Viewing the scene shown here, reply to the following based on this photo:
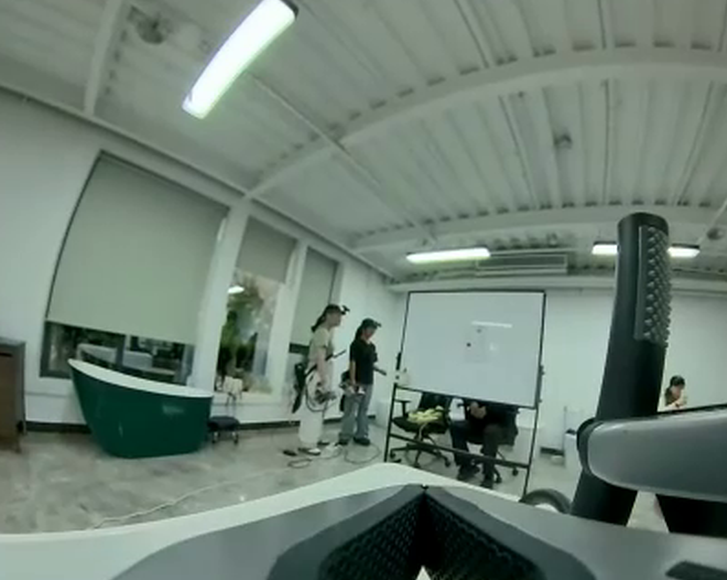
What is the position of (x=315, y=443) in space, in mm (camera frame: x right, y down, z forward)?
(-547, 1561, 2592)

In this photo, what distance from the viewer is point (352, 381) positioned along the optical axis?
2.845 m

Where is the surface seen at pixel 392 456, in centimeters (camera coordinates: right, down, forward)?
(25.8, 172.7, 252.2)

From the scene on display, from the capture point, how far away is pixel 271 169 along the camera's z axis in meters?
2.886

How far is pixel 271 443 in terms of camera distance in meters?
2.616

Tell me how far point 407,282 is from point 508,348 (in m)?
2.954

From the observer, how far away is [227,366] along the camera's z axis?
3070mm

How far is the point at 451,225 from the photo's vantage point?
126.45 inches

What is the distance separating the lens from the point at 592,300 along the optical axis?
9.943 feet

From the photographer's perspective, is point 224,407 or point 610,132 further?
point 224,407

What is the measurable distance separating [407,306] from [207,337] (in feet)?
6.957

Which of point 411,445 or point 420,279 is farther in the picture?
point 420,279

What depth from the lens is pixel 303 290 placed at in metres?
3.916

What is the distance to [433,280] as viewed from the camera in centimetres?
438.2

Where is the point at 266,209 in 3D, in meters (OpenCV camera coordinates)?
(-1.198, -1.006, 3.467)

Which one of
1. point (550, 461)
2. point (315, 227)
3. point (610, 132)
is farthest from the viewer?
point (315, 227)

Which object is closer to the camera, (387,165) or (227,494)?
(227,494)

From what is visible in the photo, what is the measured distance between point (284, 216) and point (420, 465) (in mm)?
3393

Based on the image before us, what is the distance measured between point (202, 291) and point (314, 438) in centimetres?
198.4

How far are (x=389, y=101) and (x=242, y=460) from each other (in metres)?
3.077

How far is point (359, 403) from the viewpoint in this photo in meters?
2.948

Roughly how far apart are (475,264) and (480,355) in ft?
7.955

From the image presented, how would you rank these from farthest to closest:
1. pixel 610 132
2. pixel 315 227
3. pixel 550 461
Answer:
1. pixel 315 227
2. pixel 550 461
3. pixel 610 132
